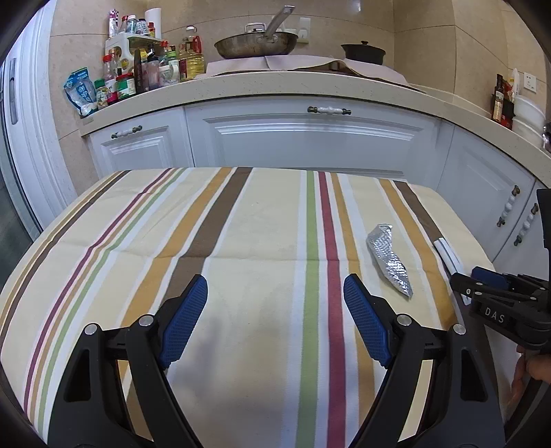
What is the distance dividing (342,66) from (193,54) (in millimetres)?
572

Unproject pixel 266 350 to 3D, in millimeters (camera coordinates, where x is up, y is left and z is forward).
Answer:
(-92, 8, 133)

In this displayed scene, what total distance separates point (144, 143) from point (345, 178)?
1.855ft

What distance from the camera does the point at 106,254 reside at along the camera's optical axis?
0.203 meters

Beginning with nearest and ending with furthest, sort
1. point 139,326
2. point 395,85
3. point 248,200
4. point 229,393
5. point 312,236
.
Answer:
point 139,326 → point 229,393 → point 312,236 → point 248,200 → point 395,85

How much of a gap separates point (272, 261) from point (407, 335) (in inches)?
5.92

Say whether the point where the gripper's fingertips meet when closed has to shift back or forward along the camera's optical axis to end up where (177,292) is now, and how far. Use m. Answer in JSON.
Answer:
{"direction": "forward", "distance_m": 0.041}

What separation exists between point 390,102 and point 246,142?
0.423 metres

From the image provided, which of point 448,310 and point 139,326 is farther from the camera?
point 448,310

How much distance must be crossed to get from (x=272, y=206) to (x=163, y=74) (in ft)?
2.081

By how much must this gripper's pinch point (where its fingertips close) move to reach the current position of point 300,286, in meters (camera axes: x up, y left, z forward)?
(-0.021, -0.021, 0.047)

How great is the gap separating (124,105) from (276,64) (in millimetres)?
457

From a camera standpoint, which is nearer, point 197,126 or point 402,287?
point 402,287

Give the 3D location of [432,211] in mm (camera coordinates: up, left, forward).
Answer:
(18, -241, 265)

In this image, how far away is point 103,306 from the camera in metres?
0.148

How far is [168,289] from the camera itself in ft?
0.566

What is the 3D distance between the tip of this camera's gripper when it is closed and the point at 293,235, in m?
0.104

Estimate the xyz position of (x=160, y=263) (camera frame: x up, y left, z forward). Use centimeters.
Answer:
(-4.2, 12.3, 19.8)

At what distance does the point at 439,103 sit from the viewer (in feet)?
1.425

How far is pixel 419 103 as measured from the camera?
44.9cm

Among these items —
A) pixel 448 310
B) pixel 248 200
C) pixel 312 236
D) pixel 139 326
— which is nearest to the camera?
pixel 139 326

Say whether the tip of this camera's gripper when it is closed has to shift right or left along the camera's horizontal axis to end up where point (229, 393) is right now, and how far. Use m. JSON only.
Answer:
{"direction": "left", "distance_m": 0.032}

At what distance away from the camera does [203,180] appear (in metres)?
0.343

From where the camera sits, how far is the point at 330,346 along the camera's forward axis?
5.25 inches

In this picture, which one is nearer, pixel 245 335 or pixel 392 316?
pixel 392 316

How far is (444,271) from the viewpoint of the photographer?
0.175 meters

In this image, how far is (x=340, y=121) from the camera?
0.521 meters
